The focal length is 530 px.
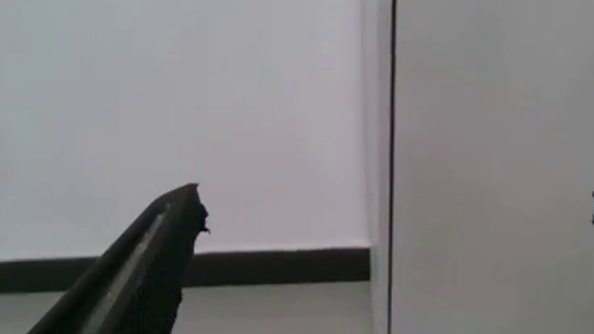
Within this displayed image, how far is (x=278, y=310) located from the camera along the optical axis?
60.5 cm

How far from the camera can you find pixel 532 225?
1.126ft

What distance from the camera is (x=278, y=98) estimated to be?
20.57 inches

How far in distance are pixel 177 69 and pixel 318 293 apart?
11.54 inches

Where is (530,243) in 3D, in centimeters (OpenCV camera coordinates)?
(16.6, 5.4, 35.2)

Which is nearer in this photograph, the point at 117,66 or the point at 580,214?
the point at 580,214

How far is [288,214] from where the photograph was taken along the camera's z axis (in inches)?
23.24

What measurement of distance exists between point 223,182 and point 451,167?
309 mm

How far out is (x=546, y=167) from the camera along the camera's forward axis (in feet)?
1.044

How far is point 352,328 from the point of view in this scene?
0.575 meters

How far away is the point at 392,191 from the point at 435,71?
83 mm

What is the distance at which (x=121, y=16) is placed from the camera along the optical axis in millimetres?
499

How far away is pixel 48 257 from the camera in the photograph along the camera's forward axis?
2.092 ft

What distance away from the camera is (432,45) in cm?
28.0

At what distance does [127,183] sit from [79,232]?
93 millimetres

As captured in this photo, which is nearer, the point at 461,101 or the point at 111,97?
the point at 461,101

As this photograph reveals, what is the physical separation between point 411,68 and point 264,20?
232 mm

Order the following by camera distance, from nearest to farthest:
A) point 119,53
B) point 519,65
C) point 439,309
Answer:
point 519,65 → point 439,309 → point 119,53

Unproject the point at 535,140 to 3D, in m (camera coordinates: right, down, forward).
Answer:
(0.146, -0.017, 0.308)

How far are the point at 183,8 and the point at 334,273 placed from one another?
1.075 ft

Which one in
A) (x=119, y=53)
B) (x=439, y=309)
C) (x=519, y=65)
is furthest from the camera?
(x=119, y=53)

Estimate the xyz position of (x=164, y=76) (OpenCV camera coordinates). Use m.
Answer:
(-0.123, -0.084, 0.520)

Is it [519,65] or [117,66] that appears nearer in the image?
[519,65]
